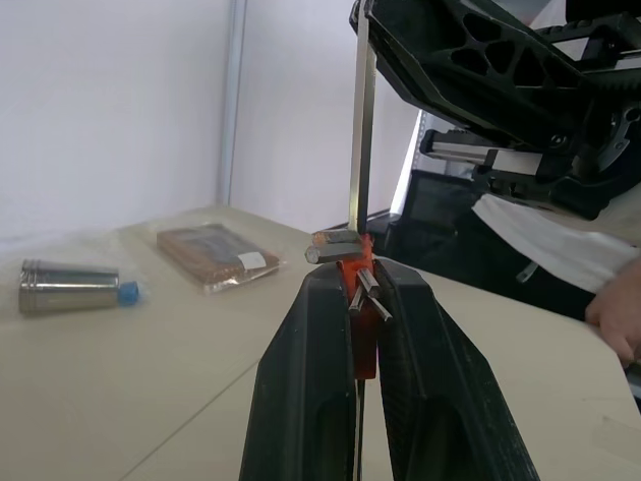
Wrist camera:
### Which is further into the scene, the surface at (258,268) or the surface at (475,361)?
That would be the surface at (258,268).

### What's the camera's distance to the surface at (593,334)?
It's 658 mm away.

### Please tell me the depth of the surface at (429,66) as seen from the camera.
It's roughly 90 mm from the lens.

### Depth-wise, which is further back, the surface at (443,67) or the surface at (131,288)?
The surface at (131,288) is the more distant one.

### camera to the surface at (72,283) distance pls
I'd say 421 mm.

